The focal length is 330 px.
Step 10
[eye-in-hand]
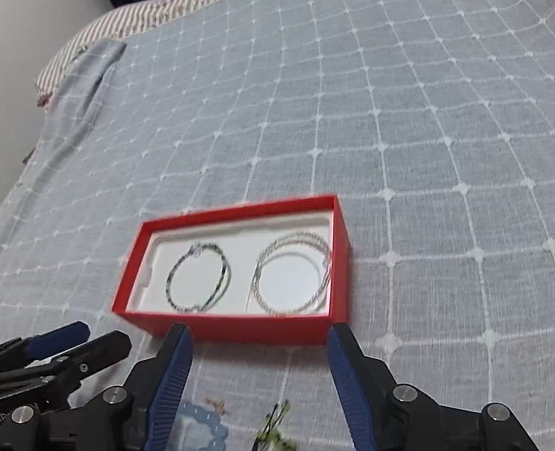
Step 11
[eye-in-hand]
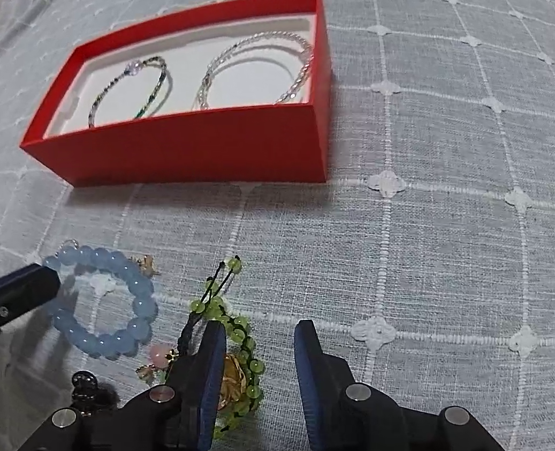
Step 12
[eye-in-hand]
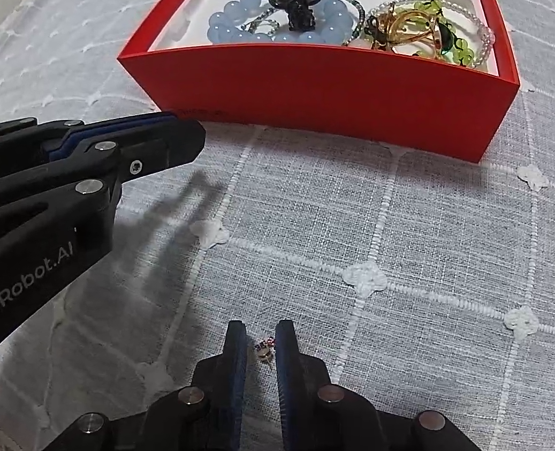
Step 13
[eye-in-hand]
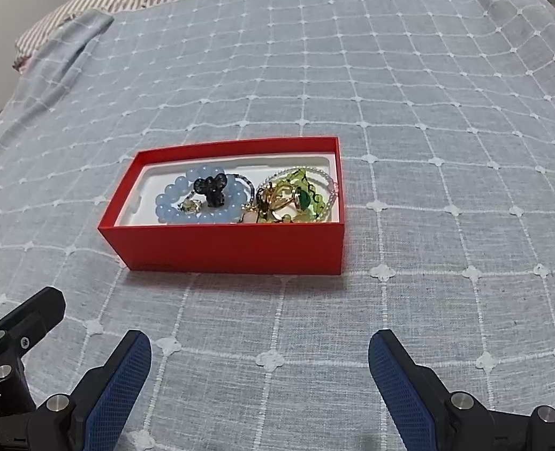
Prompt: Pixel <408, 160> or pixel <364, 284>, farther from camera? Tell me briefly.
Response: Pixel <408, 160> is further.

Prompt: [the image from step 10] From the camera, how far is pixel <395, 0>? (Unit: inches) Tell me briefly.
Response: About 20.2 in from the camera.

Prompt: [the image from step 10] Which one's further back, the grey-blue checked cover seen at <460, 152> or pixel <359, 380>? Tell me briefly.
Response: The more distant is the grey-blue checked cover seen at <460, 152>.

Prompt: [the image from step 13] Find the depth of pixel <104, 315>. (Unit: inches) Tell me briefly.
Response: 9.2 in from the camera.

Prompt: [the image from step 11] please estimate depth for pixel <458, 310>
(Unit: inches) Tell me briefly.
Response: Approximately 4.8 in.

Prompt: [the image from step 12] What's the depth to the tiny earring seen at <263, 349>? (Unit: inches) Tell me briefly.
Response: Looks like 5.0 in.

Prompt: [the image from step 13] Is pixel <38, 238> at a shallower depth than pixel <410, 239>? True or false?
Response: false

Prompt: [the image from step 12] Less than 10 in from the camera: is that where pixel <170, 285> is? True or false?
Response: true

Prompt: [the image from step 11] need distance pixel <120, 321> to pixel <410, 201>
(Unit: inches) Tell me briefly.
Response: Just about 6.3 in.

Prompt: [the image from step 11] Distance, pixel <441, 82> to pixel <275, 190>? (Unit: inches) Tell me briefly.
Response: 5.1 in

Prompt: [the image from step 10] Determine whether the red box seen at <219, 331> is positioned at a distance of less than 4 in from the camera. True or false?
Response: false

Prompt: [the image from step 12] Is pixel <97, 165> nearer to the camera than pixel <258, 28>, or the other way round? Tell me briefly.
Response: I'd say pixel <97, 165>.

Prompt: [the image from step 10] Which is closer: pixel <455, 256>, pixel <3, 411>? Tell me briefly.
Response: Pixel <3, 411>, by the look of it.

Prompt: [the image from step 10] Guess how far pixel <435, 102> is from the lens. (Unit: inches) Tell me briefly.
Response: Pixel <435, 102> sits about 14.2 in away.

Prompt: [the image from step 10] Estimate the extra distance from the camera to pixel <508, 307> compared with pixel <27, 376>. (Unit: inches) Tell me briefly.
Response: Depth difference is 2.2 in.

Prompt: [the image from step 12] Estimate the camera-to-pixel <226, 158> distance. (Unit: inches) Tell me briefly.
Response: That's 6.5 in.

